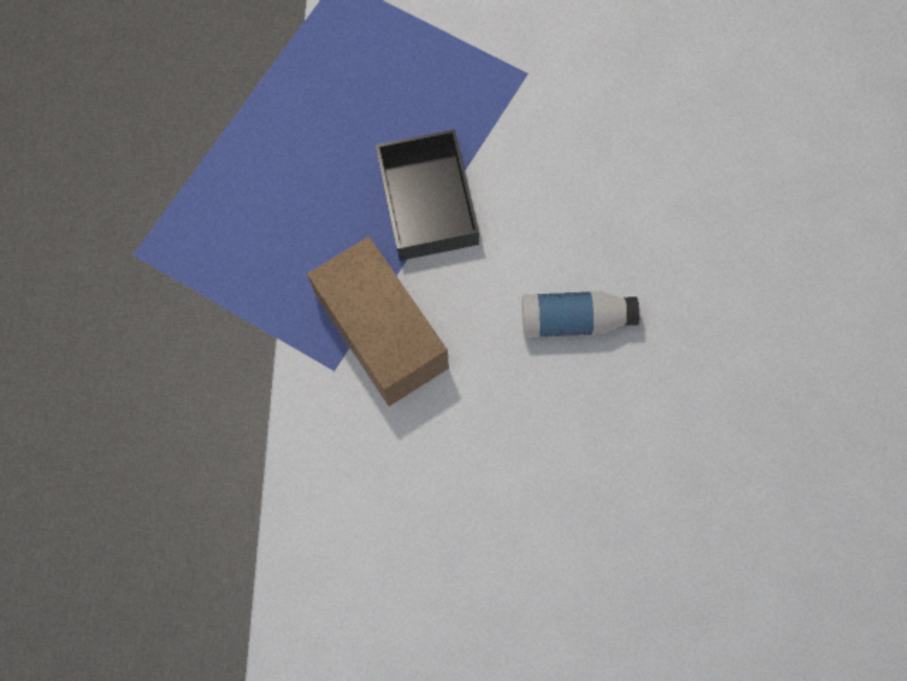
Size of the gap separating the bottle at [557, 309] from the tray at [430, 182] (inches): 3.2
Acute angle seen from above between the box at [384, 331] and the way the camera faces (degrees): 30
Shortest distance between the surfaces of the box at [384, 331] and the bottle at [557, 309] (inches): 3.3
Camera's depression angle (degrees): 72
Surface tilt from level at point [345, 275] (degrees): 0
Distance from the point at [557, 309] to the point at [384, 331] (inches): 7.0
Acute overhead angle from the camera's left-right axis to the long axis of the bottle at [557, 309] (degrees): 2
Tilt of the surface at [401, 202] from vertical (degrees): 90
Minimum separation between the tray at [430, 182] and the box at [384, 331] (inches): 0.8
